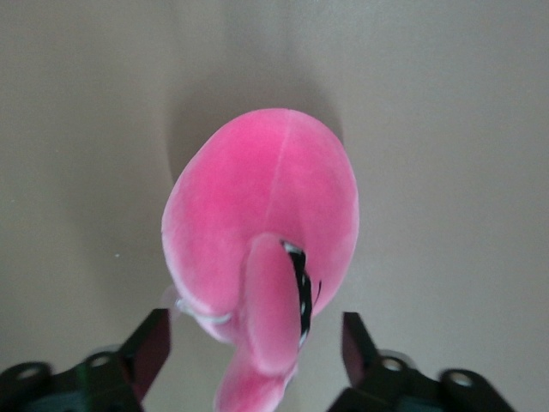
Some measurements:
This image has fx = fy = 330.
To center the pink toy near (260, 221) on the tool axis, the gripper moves 0.1 inches right and 2.2 inches up.
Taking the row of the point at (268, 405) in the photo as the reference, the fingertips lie above it.
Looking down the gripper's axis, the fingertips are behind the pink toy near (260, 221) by 0.6 inches.
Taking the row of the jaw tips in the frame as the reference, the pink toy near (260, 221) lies above it.
